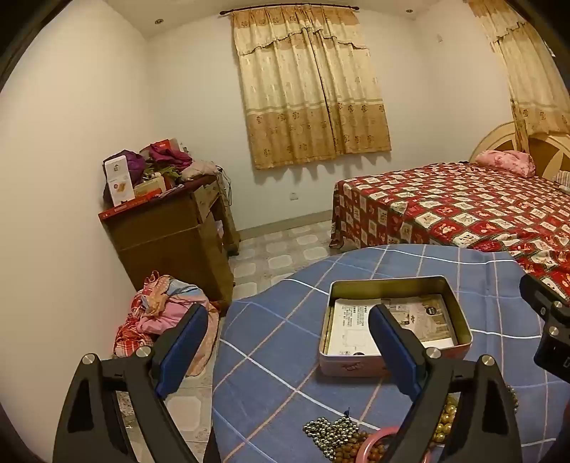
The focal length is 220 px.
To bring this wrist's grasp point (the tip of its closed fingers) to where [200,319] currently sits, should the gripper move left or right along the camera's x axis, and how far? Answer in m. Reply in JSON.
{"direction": "left", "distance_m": 0.044}

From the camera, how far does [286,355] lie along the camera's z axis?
0.283 metres

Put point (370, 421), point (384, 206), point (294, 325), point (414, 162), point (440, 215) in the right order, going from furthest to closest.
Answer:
1. point (414, 162)
2. point (384, 206)
3. point (440, 215)
4. point (294, 325)
5. point (370, 421)

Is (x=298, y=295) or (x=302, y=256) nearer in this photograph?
(x=298, y=295)

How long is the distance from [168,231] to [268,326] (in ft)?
3.041

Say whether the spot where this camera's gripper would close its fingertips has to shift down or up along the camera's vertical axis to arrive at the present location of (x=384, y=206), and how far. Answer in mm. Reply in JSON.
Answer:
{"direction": "up", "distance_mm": 199}

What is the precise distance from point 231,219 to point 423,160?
2413 millimetres

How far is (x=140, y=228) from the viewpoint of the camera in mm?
985

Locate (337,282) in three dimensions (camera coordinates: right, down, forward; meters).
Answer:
(0.081, 0.060, 0.351)

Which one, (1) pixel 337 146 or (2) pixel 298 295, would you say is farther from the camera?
(1) pixel 337 146

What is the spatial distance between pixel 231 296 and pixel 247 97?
1.789m

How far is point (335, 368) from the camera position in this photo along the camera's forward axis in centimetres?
23.1

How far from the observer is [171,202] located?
0.970m

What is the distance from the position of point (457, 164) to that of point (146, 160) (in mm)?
2506

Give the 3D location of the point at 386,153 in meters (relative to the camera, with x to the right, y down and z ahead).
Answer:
(1.136, -1.056, 2.183)

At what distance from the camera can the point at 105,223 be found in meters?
0.918

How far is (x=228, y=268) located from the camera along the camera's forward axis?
1467 mm

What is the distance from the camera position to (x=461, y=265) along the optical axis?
35.3 cm

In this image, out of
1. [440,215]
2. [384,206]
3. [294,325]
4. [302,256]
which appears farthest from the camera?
[302,256]

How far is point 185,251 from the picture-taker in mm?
1085

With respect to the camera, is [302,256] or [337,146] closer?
[302,256]

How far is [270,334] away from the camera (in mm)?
323

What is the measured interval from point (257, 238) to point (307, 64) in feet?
6.382

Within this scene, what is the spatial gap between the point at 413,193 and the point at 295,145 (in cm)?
143.5

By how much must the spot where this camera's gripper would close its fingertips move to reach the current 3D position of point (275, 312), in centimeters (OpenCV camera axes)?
(-2.0, 8.2, 23.6)

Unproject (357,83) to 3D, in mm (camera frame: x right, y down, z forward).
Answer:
(736, -1714, 1767)

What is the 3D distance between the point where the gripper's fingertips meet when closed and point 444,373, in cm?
9.6
